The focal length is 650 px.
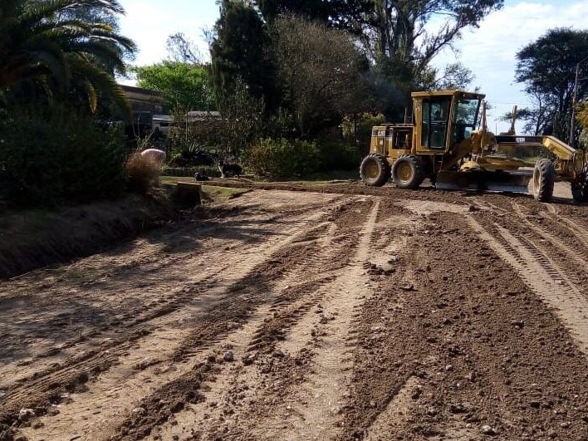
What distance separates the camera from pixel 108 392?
15.6ft

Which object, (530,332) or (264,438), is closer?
(264,438)

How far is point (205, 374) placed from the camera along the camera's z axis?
5020 millimetres

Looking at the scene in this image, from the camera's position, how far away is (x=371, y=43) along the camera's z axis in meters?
42.7

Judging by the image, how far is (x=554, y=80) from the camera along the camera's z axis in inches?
2330

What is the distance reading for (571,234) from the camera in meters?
10.8

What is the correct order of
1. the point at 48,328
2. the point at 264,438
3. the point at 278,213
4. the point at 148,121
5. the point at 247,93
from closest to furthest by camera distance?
the point at 264,438
the point at 48,328
the point at 278,213
the point at 247,93
the point at 148,121

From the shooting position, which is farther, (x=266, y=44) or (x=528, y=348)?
(x=266, y=44)

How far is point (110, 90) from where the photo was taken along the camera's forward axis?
13.1m

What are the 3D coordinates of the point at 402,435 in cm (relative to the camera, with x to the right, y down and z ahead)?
(67, 133, 401)

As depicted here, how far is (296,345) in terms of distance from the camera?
5641 millimetres

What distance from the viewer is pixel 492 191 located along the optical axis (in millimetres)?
17034

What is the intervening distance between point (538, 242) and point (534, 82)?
5597 cm

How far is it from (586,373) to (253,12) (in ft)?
96.7

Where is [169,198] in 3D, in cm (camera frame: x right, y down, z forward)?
(-303, -54, 1573)

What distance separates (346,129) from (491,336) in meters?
28.4

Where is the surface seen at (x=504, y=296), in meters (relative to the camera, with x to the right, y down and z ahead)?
(2.30, 0.82, 7.03)

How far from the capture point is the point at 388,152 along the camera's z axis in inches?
773

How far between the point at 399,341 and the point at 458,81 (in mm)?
40961

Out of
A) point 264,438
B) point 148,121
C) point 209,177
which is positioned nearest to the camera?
point 264,438

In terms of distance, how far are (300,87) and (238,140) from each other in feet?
13.3

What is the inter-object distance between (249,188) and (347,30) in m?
24.0

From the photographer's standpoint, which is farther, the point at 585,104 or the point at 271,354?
the point at 585,104
